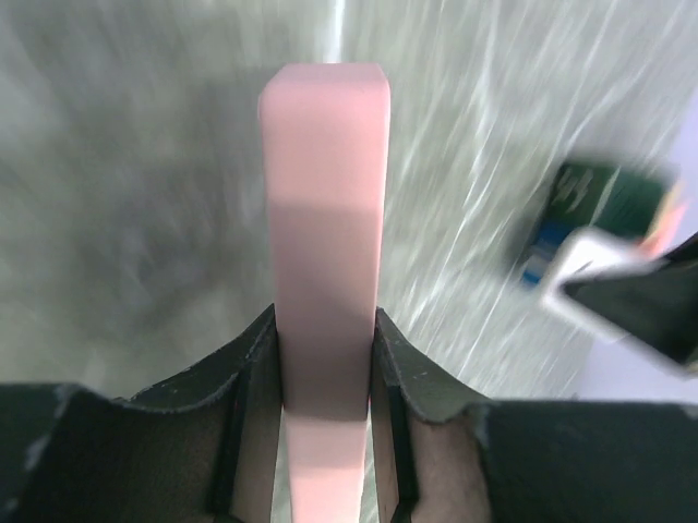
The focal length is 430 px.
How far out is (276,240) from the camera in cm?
10.1

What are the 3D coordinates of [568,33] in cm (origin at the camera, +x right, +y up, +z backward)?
(14.9, 15.5, -28.3)

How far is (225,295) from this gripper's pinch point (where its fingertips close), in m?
0.05

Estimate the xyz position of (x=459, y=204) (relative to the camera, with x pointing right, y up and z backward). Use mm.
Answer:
(70, 37, -267)

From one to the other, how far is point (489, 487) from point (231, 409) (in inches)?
2.00

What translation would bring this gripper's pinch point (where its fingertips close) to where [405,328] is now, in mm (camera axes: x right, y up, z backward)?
(43, -24, -126)

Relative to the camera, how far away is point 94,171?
125mm

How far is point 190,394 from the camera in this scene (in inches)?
2.92

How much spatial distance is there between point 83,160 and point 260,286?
8.2cm

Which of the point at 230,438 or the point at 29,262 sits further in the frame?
the point at 29,262

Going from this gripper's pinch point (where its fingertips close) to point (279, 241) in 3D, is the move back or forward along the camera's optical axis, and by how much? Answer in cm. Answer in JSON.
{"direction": "back", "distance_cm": 4.8}

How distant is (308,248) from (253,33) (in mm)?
87

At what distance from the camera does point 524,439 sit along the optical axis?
0.03 metres

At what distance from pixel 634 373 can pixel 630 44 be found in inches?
21.10

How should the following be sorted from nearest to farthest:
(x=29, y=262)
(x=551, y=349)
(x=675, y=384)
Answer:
1. (x=29, y=262)
2. (x=551, y=349)
3. (x=675, y=384)

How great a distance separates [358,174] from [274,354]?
0.177 ft

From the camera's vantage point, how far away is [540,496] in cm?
3.0

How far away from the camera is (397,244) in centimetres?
23.8

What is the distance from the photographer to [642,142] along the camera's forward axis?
49.0cm

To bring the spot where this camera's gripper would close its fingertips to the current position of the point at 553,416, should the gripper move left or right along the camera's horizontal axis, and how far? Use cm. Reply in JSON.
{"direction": "right", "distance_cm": 2.2}

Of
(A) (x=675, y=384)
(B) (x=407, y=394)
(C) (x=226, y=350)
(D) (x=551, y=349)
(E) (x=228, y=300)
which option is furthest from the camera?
(A) (x=675, y=384)

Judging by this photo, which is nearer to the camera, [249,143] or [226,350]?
[226,350]

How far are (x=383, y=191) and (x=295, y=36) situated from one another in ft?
0.30

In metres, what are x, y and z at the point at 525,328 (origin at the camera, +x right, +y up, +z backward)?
(0.184, -0.067, -0.440)

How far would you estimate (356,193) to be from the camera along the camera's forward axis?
95 mm

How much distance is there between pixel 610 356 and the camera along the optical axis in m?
0.71

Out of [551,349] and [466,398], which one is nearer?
[466,398]
